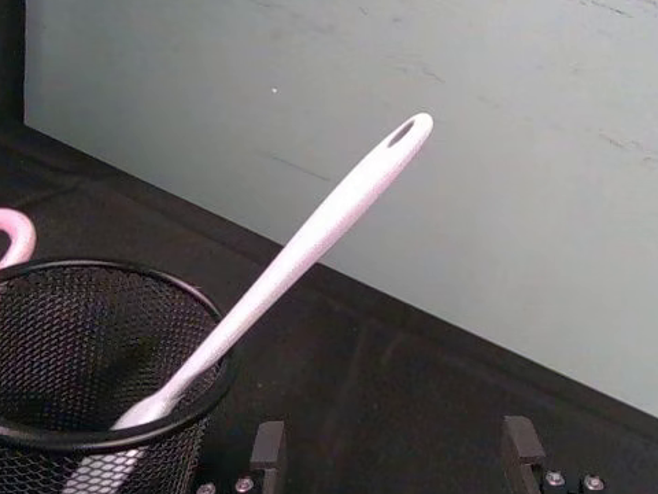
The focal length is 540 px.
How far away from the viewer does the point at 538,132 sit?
640 mm
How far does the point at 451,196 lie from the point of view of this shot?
708 mm
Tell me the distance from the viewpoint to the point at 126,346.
223 mm
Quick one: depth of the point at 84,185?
450 mm
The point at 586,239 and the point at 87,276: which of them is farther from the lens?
The point at 586,239
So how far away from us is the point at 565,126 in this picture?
627 mm
